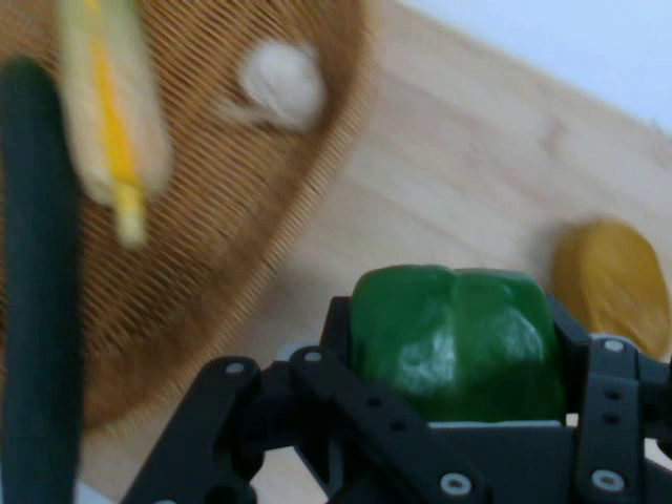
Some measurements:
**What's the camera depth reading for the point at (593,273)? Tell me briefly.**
Estimated at 33.3 cm.

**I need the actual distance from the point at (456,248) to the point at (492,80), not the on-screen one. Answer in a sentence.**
They're about 11.4 cm apart.

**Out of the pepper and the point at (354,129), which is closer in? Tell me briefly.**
The pepper, I think.

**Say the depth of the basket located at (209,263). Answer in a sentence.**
It's about 39.0 cm away.

